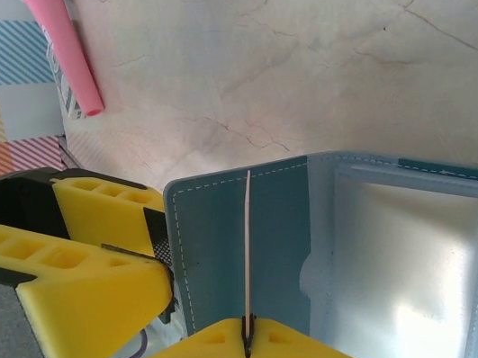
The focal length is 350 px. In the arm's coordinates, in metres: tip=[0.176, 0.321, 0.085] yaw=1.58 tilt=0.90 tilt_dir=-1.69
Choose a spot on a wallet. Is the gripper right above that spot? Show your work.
Wallet: pixel (395, 259)
Spot straight below the gripper: (399, 252)
Offset right in the picture ≈ -0.001 m
Offset up in the picture ≈ -0.004 m
Picture right, in the arm's axes = (cos(yaw), sin(yaw)) = (cos(1.58), sin(1.58)) = (-0.009, 1.000)
Picture up, in the arm's axes = (-sin(yaw), cos(yaw)) = (-1.000, -0.009)
Move = offset right × picture right + offset up × picture up = -0.001 × (-0.009, 1.000) + (-0.004) × (-1.000, -0.009) = (0.004, -0.001) m
Target = tip + move = (0.176, 0.321) + (0.004, -0.001) = (0.180, 0.320) m
Length of the move = √(0.004² + (-0.001)²) = 0.004 m
Lined up (within 0.02 m)? 0.004 < 0.02, so yes
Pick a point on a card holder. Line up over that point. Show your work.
Card holder: pixel (437, 238)
Spot straight below the gripper: (399, 252)
Offset right in the picture ≈ 0.013 m
Offset up in the picture ≈ 0.011 m
Picture right, in the arm's axes = (cos(yaw), sin(yaw)) = (cos(1.58), sin(1.58)) = (-0.009, 1.000)
Picture up, in the arm's axes = (-sin(yaw), cos(yaw)) = (-1.000, -0.009)
Move = offset right × picture right + offset up × picture up = 0.013 × (-0.009, 1.000) + 0.011 × (-1.000, -0.009) = (-0.011, 0.013) m
Target = tip + move = (0.176, 0.321) + (-0.011, 0.013) = (0.165, 0.334) m
Length of the move = √((-0.011)² + 0.013²) = 0.017 m
Lined up before moving (within 0.02 m)? 0.017 < 0.02, so yes
